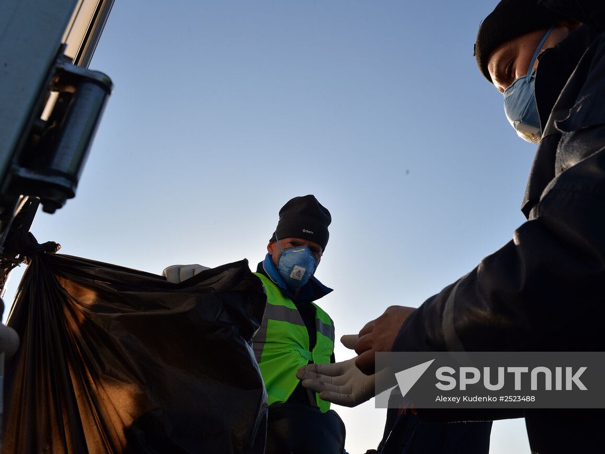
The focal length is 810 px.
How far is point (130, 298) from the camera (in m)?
1.538
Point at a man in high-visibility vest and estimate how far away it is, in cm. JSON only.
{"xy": [292, 332], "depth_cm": 266.7}
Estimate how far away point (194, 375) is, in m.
1.505
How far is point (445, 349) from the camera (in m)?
1.153
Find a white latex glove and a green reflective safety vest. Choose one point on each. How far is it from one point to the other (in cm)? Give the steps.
White latex glove: pixel (339, 380), depth ≈ 166.4 cm
Green reflective safety vest: pixel (288, 344), depth ≈ 261.2 cm
Offset across the image ≈ 19.2 cm
Depth offset = 261.2 − 166.4 = 94.8 cm
Straight-line distance = √(offset across the image² + depth offset²) = √(19.2² + 94.8²) = 96.7 cm
